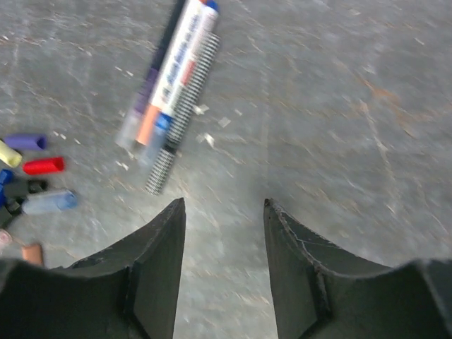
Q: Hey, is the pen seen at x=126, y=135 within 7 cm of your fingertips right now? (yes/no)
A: no
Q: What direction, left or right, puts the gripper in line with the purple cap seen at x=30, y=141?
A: left
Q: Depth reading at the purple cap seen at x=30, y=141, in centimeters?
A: about 24.5 cm
